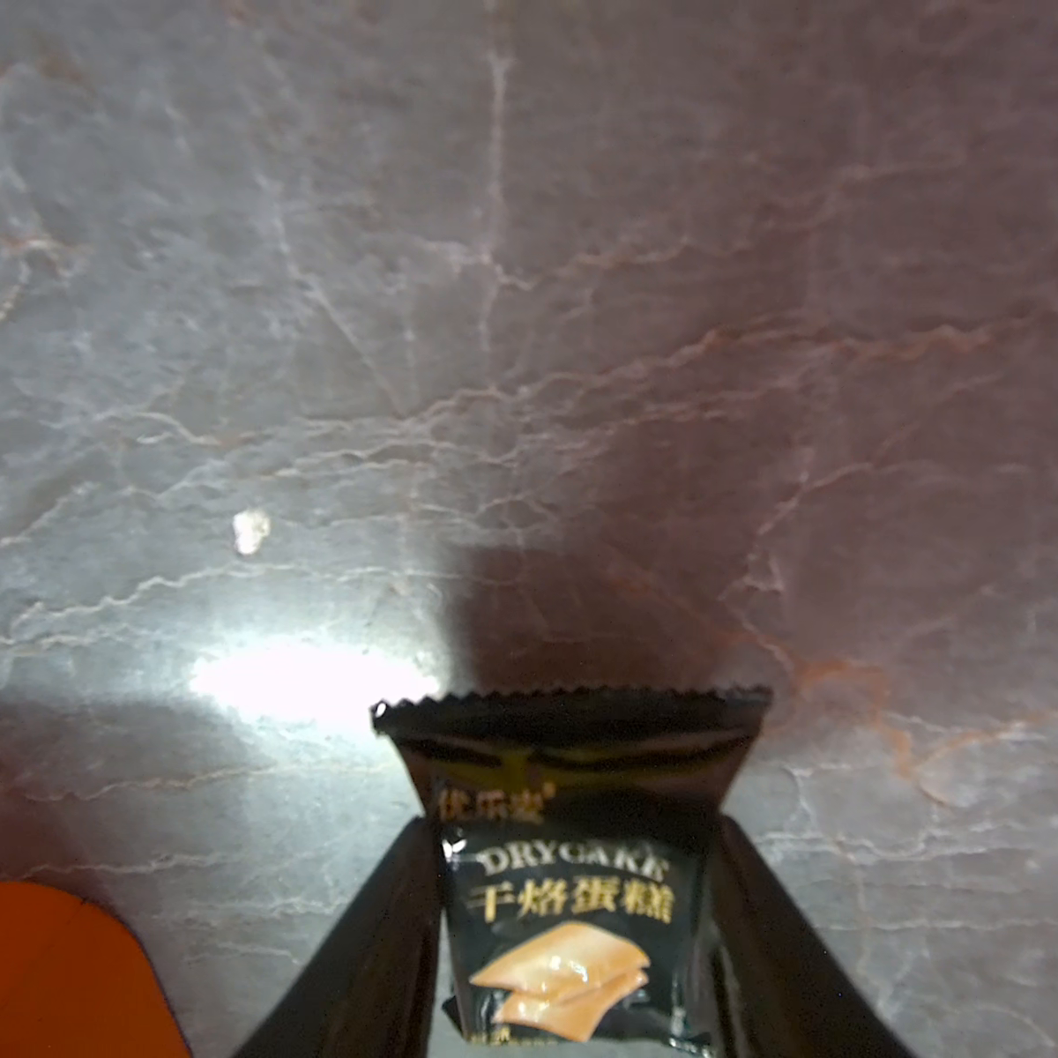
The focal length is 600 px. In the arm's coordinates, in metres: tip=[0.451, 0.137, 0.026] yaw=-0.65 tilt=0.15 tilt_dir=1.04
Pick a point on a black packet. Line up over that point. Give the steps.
Black packet: pixel (569, 787)
Going straight down, the gripper lands at: (566, 858)
Offset right in the image ~ 0.001 m
Offset up in the image ~ 0.014 m
Image right, in the arm's axes = (cos(yaw), sin(yaw)) = (cos(-0.65), sin(-0.65)) = (0.796, -0.605)
Image up, in the arm's axes = (-sin(yaw), cos(yaw)) = (0.605, 0.796)
Move = offset right * image right + offset up * image up = 0.001 * (0.796, -0.605) + 0.014 * (0.605, 0.796) = (0.009, 0.011) m
New position = tip + move = (0.451, 0.137) + (0.009, 0.011) = (0.460, 0.148) m
Distance to move = sqrt(0.009**2 + 0.011**2) = 0.014 m
Lined up before moving (within 0.02 m)? 0.014 < 0.02, so yes
